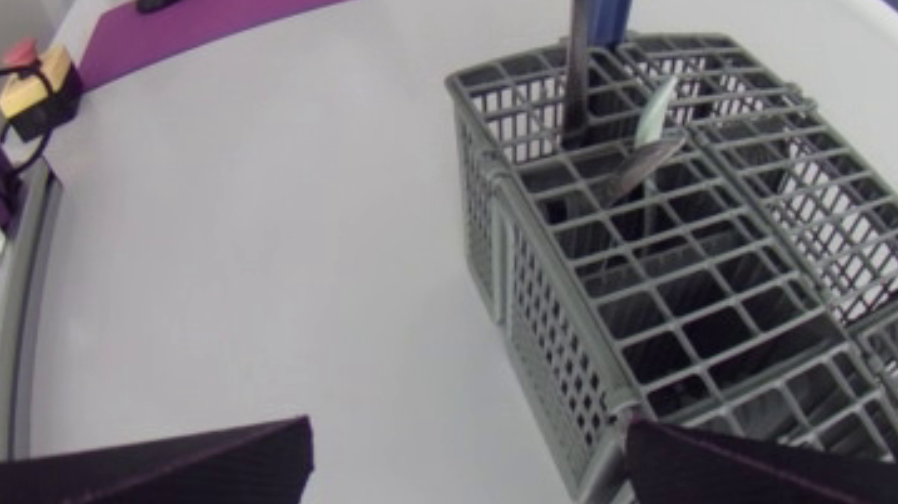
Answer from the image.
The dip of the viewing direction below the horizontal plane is 50°.
